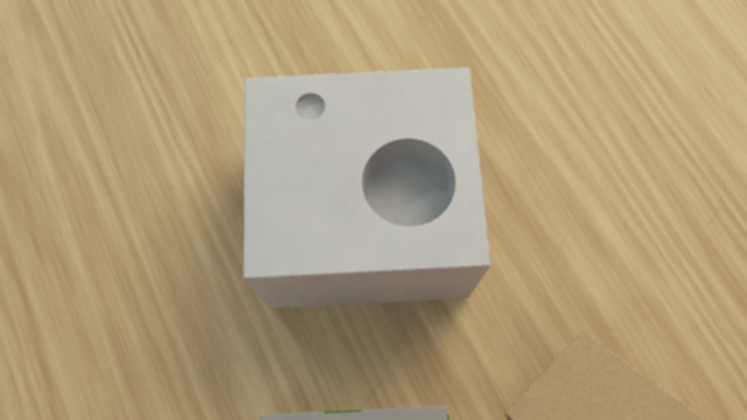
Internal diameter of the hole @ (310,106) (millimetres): 13
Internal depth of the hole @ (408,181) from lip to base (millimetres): 23
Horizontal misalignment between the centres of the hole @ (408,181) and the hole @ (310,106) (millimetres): 54
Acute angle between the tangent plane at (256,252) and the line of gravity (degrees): 90
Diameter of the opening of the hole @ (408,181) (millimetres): 39
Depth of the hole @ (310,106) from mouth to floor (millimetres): 4
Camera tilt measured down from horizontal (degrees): 72
